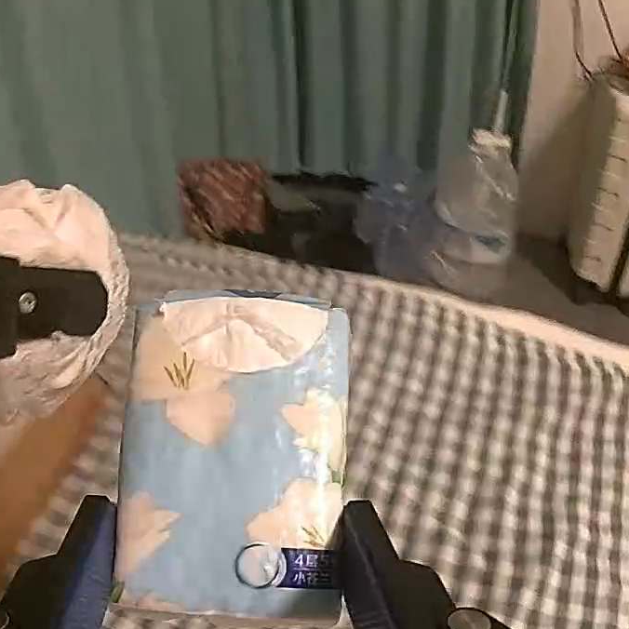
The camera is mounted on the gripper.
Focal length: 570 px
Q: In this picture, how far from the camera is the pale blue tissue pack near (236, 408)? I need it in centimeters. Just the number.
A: 12.6
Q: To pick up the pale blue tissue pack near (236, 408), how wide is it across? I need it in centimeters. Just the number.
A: 4.9
